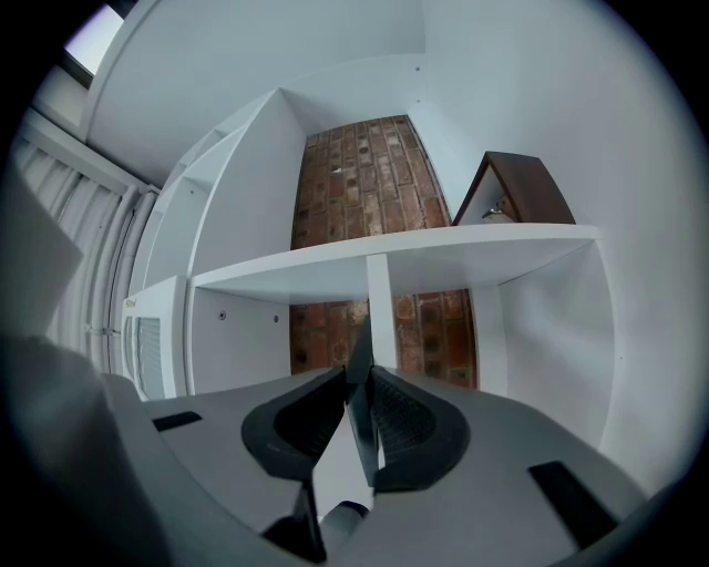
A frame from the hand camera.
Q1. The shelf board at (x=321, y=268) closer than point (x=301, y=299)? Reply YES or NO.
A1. YES

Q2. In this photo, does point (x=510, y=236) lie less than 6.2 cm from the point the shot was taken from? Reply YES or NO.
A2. NO

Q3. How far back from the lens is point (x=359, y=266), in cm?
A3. 15 cm

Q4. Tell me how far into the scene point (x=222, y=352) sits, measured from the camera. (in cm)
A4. 19 cm

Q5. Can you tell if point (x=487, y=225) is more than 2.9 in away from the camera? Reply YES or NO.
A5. YES

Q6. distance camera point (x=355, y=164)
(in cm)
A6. 54 cm

